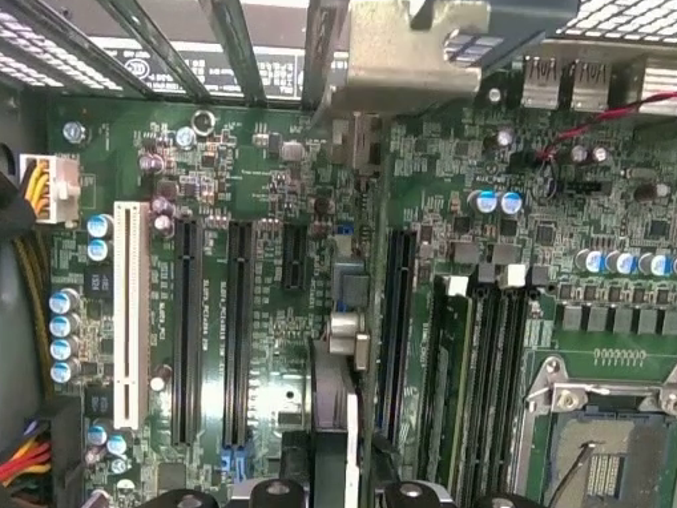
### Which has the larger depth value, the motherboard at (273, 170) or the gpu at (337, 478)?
the motherboard

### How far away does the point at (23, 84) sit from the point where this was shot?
Maybe 0.172 m.

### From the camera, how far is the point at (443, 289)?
The camera is 0.200 m from the point at (443, 289).

